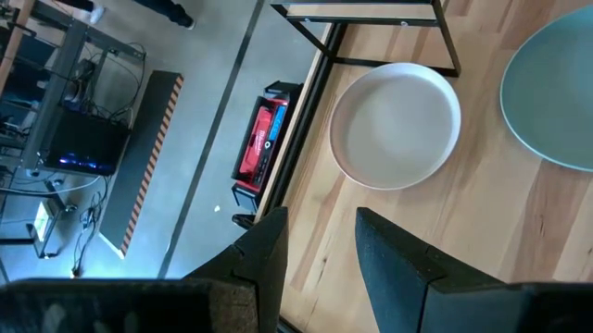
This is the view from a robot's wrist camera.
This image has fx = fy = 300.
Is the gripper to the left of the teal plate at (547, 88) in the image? yep
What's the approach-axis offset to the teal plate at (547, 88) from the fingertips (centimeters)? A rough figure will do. 26 cm
